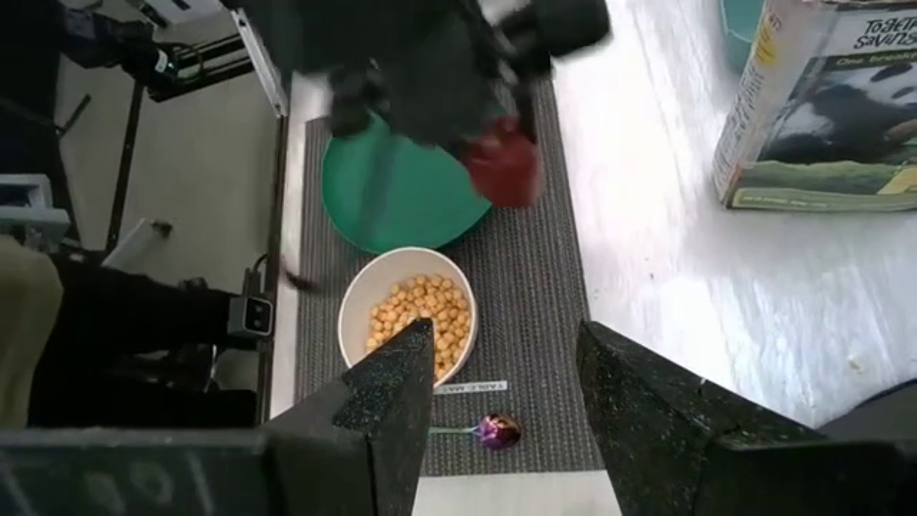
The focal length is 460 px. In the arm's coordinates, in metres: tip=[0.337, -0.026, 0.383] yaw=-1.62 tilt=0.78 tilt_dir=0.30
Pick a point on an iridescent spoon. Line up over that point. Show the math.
Iridescent spoon: pixel (497, 432)
Spot straight below the gripper: (599, 414)
Offset right in the picture ~ -0.099 m
Offset up in the picture ~ -0.018 m
Picture right, in the arm's axes = (cos(yaw), sin(yaw)) = (cos(-1.62), sin(-1.62)) = (-0.049, -0.999)
Picture up, in the arm's axes = (-sin(yaw), cos(yaw)) = (0.999, -0.049)
Move = offset right * picture right + offset up * picture up = -0.099 * (-0.049, -0.999) + (-0.018) * (0.999, -0.049) = (-0.013, 0.100) m
Goal = tip + move = (0.337, -0.026) + (-0.013, 0.100) = (0.324, 0.074) m
Distance to move = sqrt((-0.013)**2 + 0.100**2) = 0.101 m
Lined up already (within 0.02 m)? 0.101 >= 0.02, so no
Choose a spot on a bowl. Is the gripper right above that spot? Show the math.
Bowl: pixel (406, 263)
Spot straight below the gripper: (599, 414)
Offset right in the picture ~ -0.192 m
Offset up in the picture ~ 0.160 m
Picture right, in the arm's axes = (cos(yaw), sin(yaw)) = (cos(-1.62), sin(-1.62)) = (-0.049, -0.999)
Picture up, in the arm's axes = (-sin(yaw), cos(yaw)) = (0.999, -0.049)
Move = offset right * picture right + offset up * picture up = -0.192 * (-0.049, -0.999) + 0.160 * (0.999, -0.049) = (0.169, 0.184) m
Goal = tip + move = (0.337, -0.026) + (0.169, 0.184) = (0.506, 0.158) m
Distance to move = sqrt(0.169**2 + 0.184**2) = 0.250 m
Lined up (within 0.02 m)? 0.250 >= 0.02, so no
